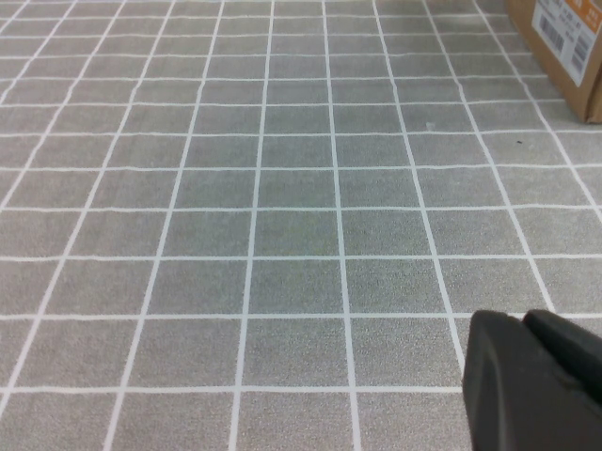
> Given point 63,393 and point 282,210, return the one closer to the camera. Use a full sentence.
Depth-wise, of point 63,393 and point 282,210, the nearer is point 63,393.
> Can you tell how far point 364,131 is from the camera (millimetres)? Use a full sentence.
Seen from the camera, point 364,131 lies at a depth of 393 mm.
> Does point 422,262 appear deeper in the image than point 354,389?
yes
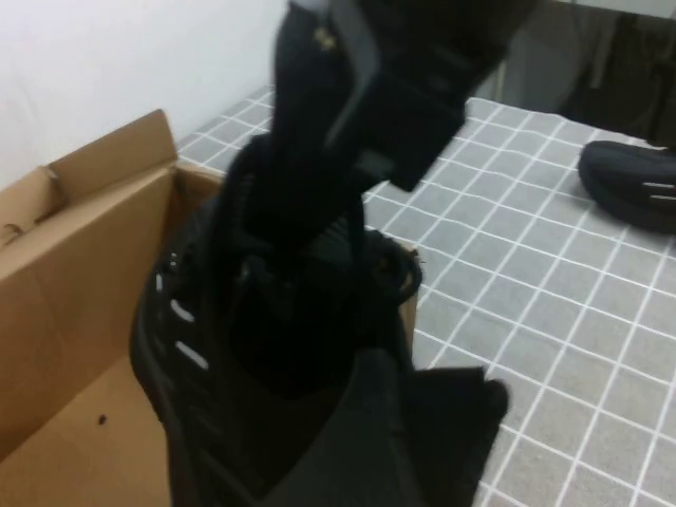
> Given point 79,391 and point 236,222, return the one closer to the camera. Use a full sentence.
Depth-wise, of point 79,391 and point 236,222, the nearer is point 236,222.
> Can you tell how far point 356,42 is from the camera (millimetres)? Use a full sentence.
Seen from the camera, point 356,42 lies at a depth of 153 mm.
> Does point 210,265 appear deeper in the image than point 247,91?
no
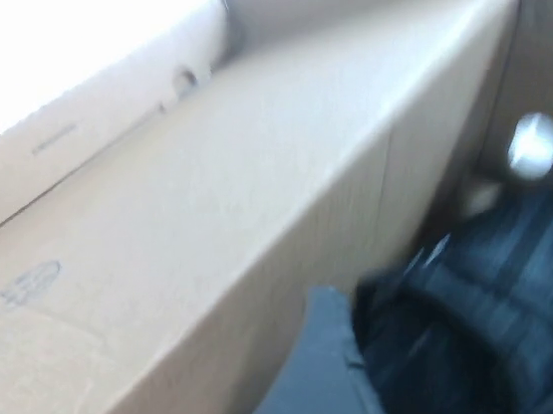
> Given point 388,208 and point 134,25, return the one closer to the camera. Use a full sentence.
Depth-wise, of point 388,208 and point 134,25, the nearer is point 388,208.
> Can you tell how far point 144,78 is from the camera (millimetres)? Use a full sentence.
Seen from the camera, point 144,78 lies at a depth of 362 mm.
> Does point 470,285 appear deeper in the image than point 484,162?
no
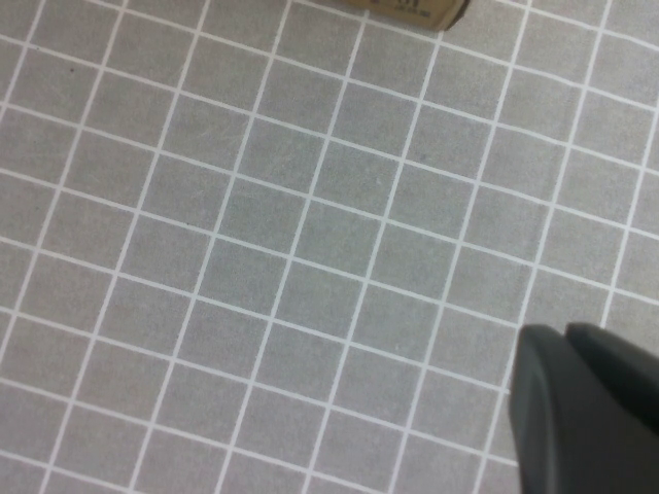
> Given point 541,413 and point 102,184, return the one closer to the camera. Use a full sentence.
Depth-wise, of point 541,413 and point 102,184, the nearer is point 541,413.
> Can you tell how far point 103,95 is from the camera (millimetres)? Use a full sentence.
Seen from the camera, point 103,95 lies at a depth of 383 mm.
